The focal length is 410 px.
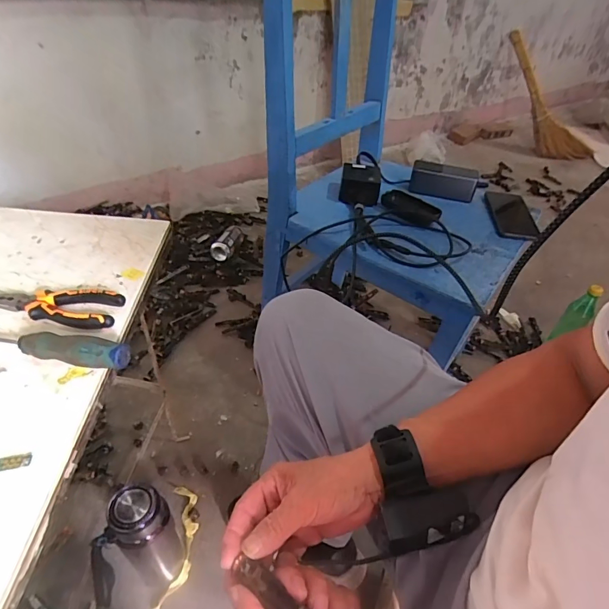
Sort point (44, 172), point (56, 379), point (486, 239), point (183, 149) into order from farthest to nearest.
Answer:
point (183, 149)
point (44, 172)
point (486, 239)
point (56, 379)

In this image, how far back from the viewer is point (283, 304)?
46.1 cm

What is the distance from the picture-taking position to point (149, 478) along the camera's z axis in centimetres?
76.3

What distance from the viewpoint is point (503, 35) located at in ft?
4.026

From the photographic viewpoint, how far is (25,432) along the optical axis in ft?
1.154

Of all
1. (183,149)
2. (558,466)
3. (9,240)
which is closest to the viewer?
(558,466)

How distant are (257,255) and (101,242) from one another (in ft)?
2.212

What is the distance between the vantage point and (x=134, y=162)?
129.5 centimetres

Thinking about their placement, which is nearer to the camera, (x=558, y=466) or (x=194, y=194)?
(x=558, y=466)

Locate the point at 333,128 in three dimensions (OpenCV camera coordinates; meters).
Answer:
(0.048, -0.285, 0.683)

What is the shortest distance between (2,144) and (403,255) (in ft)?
3.562

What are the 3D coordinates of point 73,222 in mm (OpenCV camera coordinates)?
(-324, -113, 593)

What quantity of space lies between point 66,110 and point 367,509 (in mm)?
1276

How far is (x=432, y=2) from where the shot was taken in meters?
1.030

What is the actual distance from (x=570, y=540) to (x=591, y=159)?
1736 mm

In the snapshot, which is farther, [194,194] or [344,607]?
[194,194]

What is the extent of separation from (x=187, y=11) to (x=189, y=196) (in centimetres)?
49.2

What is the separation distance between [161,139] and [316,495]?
1.278 m

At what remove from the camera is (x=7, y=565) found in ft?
0.927

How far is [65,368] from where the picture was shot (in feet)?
1.331

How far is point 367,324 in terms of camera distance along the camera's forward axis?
0.455m

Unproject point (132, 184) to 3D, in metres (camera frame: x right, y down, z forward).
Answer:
(-0.533, -0.370, 1.313)

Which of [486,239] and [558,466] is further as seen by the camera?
[486,239]
